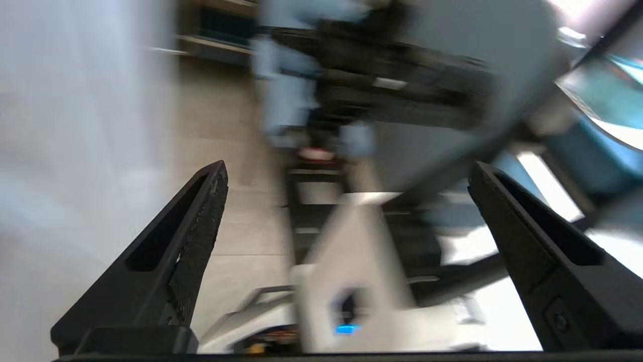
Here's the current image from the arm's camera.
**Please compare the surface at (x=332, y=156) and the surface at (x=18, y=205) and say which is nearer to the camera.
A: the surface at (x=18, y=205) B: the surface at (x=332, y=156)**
A

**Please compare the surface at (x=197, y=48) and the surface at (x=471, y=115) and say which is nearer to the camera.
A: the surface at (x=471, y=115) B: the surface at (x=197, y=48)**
A

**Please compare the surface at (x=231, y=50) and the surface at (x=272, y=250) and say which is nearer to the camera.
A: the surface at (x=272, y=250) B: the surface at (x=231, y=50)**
A

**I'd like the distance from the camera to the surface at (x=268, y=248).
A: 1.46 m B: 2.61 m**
A

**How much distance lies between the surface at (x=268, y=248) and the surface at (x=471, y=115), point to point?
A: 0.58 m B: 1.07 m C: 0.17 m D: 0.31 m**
B

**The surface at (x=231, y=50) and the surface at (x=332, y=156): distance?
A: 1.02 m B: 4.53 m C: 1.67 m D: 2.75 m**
C

